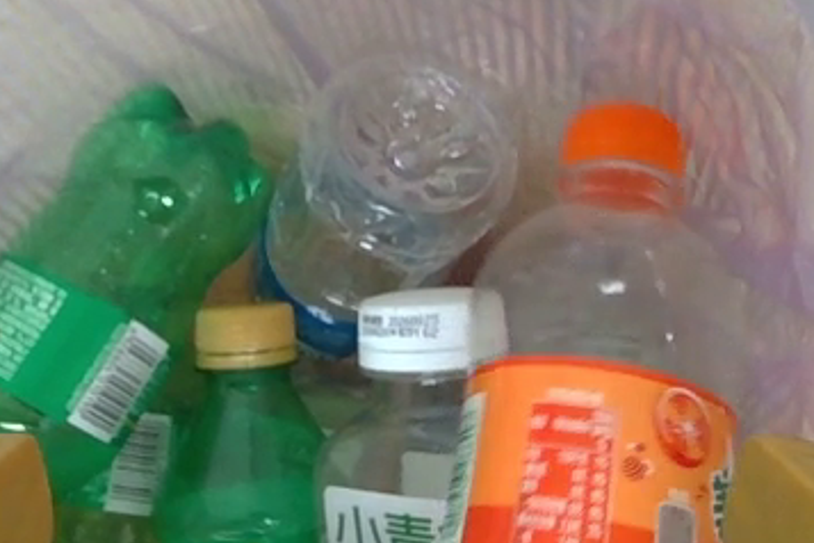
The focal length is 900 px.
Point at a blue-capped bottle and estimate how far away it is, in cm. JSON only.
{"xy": [402, 172], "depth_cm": 24.8}
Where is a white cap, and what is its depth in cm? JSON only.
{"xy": [418, 329], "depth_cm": 23.0}
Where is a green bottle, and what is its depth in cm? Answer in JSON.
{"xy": [235, 519], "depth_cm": 24.8}
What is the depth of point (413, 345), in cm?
23.0
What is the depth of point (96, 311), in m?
0.24
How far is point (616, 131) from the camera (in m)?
0.23
